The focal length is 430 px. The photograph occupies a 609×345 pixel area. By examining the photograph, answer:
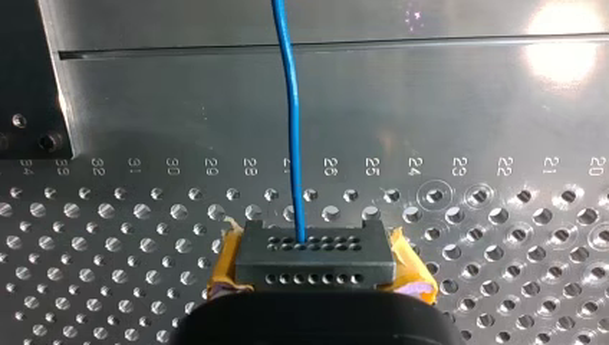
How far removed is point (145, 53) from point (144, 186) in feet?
0.218

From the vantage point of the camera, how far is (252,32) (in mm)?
193

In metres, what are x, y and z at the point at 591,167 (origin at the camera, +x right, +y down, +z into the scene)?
(0.129, -0.008, 0.196)

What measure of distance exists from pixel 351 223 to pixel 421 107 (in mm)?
66

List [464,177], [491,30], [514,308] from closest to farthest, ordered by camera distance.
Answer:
1. [491,30]
2. [464,177]
3. [514,308]

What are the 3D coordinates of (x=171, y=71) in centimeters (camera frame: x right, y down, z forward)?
(-6.3, -5.3, 20.3)

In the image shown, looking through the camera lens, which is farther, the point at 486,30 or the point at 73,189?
the point at 73,189

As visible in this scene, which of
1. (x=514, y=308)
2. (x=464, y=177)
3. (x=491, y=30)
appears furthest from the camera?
(x=514, y=308)

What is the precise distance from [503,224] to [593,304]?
6.5cm

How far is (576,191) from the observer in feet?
0.658

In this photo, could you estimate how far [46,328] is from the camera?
266 millimetres

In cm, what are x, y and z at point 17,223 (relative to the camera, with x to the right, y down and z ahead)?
(-16.1, 2.2, 24.2)

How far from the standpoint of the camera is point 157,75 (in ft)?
0.671

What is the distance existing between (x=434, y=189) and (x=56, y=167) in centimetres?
19.4

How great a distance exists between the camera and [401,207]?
8.38 inches

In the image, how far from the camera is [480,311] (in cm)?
22.7

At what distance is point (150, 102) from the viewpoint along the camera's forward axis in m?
0.210

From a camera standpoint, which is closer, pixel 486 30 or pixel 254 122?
pixel 486 30

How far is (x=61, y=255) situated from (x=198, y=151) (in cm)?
10.7

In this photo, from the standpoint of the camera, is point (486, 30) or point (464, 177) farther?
point (464, 177)

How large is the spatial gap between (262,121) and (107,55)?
0.079m

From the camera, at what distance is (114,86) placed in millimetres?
209

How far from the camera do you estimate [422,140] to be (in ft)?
0.658
